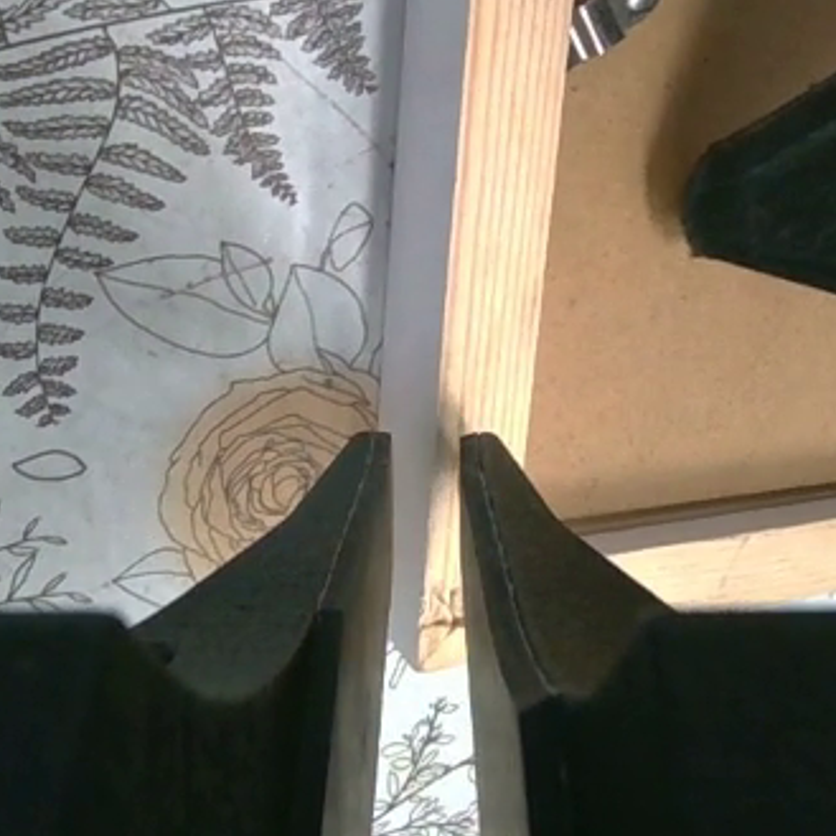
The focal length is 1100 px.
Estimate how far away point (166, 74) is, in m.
0.144
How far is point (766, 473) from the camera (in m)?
0.195
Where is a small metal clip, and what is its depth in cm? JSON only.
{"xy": [616, 8], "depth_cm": 15.5}
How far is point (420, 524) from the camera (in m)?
0.161
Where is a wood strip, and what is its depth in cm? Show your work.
Position in the image: (473, 191)
Edge pixels: (396, 166), (553, 180)
Apparent span = √((553 - 396)² + (180 - 166)²) = 158 px
Actual span ≈ 2.3 cm
Depth = focal length × actual span / apparent span = 1100 × 2.3 / 158 = 16.0 cm
